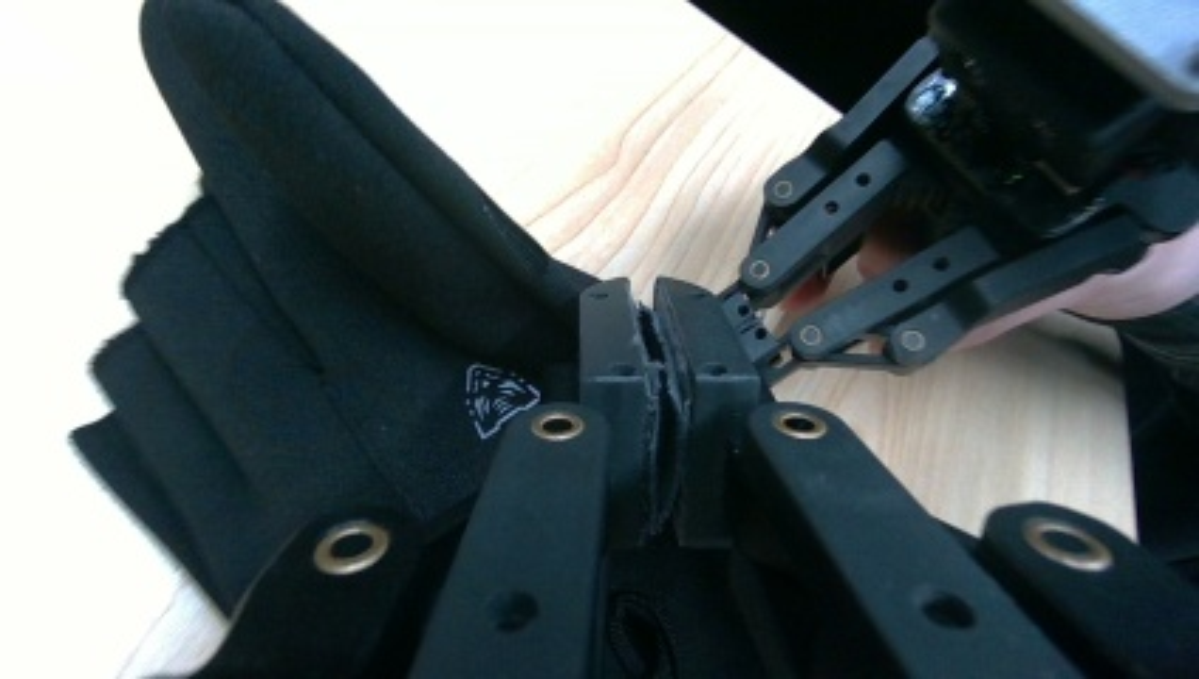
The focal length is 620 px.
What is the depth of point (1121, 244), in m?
0.130
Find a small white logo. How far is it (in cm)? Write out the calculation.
Position in the image: (501, 394)
Opposite edges: (468, 409), (514, 376)
Size in pixels = sqrt((514 - 468)^2 + (409 - 376)^2) = 57 px
Physical size: about 1.5 cm
Distance = focal length * physical size / size in pixels = 620 * 1.5 / 57 = 16.3 cm
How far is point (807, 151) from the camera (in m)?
0.162
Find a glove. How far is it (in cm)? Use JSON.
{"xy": [352, 332], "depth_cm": 15.9}
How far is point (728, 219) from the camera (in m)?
0.250
